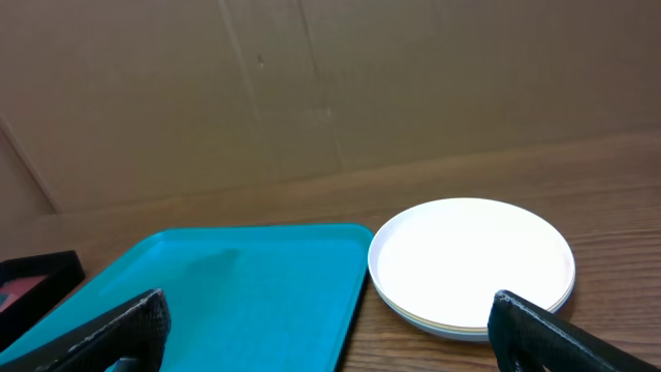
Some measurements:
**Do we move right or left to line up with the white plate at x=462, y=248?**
Right.

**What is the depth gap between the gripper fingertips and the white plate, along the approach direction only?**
8.9 inches.

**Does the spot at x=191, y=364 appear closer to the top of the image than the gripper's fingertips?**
No.

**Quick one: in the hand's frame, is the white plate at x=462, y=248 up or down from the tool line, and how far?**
Down 5.5 inches.

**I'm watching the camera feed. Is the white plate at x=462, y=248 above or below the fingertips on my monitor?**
Above.

